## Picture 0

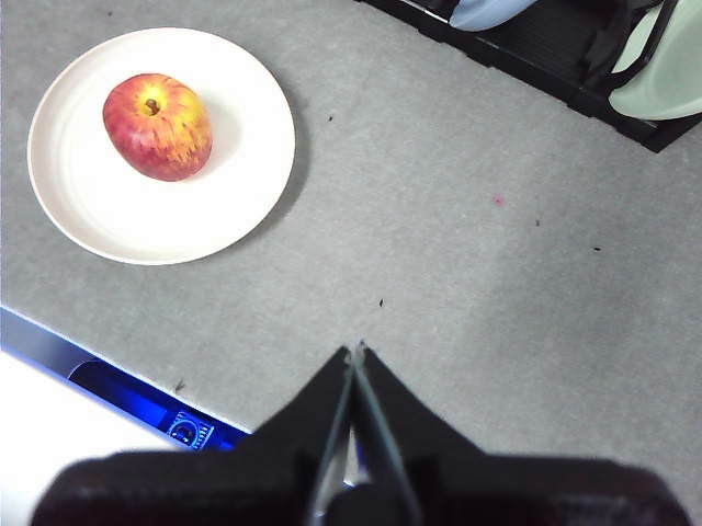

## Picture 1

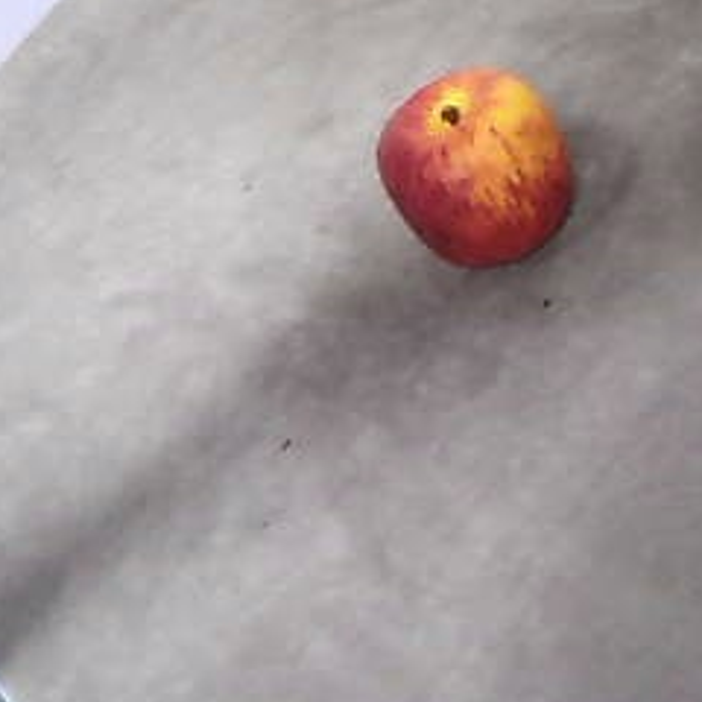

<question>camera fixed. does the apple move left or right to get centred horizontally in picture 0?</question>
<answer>right</answer>
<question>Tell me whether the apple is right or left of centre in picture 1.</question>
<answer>right</answer>
